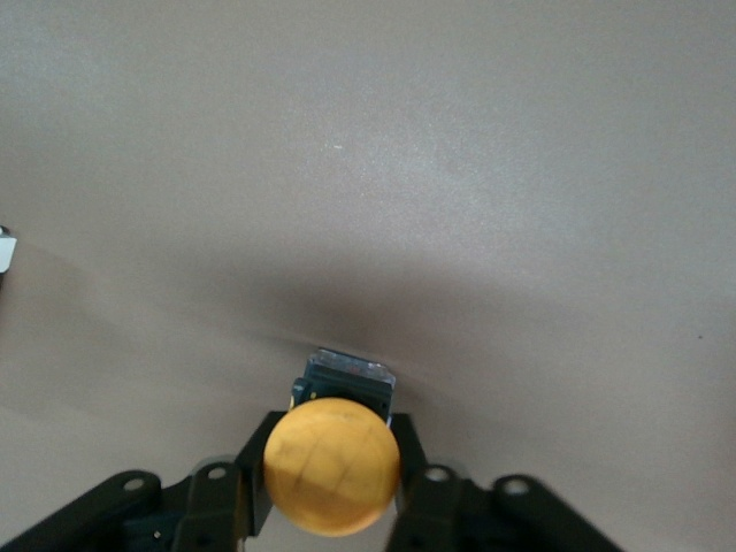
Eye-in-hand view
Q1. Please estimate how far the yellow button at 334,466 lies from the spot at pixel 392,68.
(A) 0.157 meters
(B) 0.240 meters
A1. A

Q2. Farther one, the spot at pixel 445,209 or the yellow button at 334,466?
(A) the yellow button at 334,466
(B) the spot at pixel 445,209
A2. B

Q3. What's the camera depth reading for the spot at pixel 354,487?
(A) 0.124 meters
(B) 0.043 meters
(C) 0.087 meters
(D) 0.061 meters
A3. A

